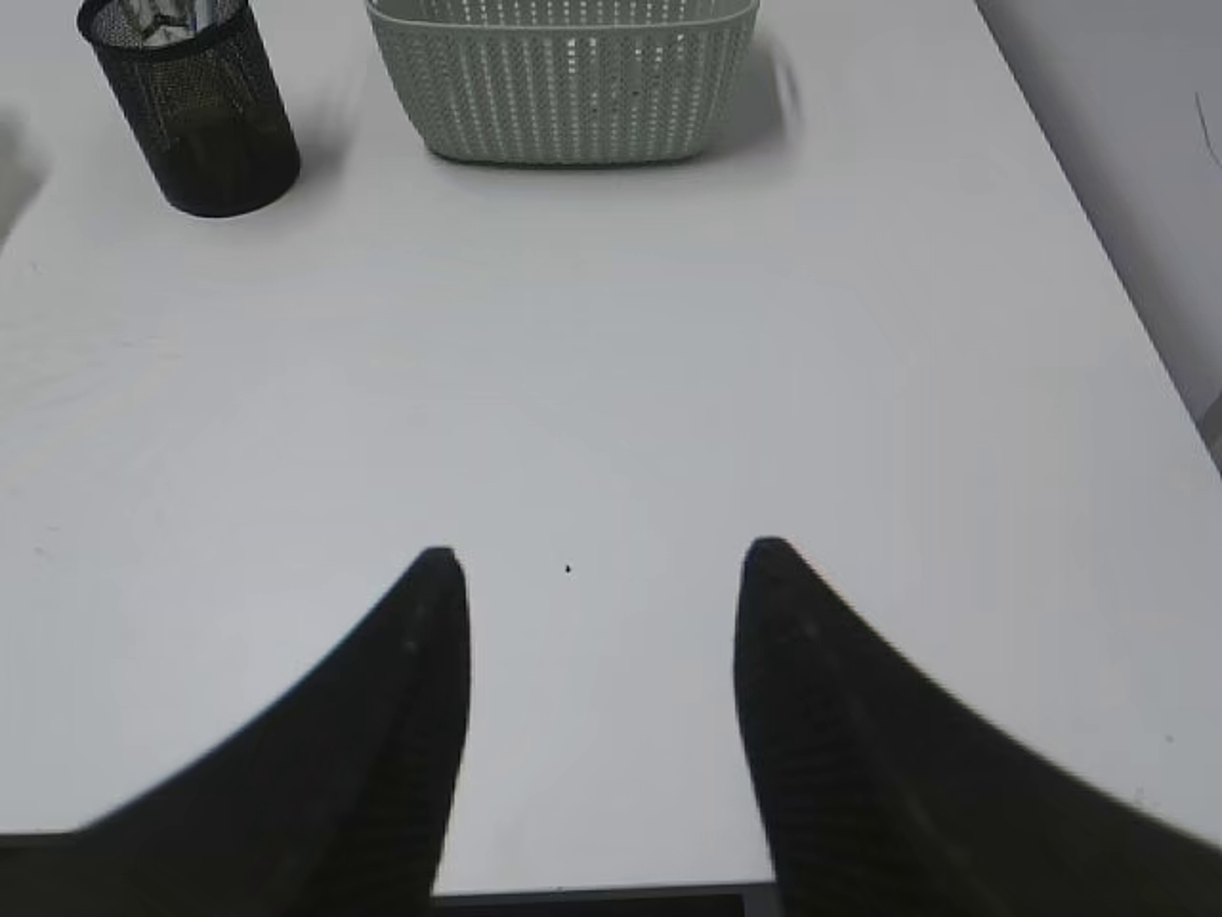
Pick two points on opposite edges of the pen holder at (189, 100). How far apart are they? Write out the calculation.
Real size: about 7.6 cm
Edges: (126, 121), (271, 71)
Size in pixels = sqrt((271 - 126)^2 + (121 - 71)^2) = 153 px
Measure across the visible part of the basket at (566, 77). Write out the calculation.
Real size: about 18.1 cm
Edges: (394, 84), (734, 84)
Size in pixels = 734 - 394 = 340 px
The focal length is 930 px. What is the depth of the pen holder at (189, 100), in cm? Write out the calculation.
Distance from the camera = focal length * real size / size in pixels = 930 * 7.6 / 153 = 46.2 cm
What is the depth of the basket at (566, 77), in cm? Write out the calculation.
Distance from the camera = focal length * real size / size in pixels = 930 * 18.1 / 340 = 49.5 cm
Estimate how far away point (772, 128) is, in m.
0.55
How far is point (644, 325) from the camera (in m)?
0.46
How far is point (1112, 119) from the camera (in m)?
0.52
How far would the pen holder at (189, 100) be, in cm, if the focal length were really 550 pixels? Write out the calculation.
Distance from the camera = focal length * real size / size in pixels = 550 * 7.6 / 153 = 27.3 cm
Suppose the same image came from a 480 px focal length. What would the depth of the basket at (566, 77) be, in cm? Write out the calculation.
Distance from the camera = focal length * real size / size in pixels = 480 * 18.1 / 340 = 25.6 cm
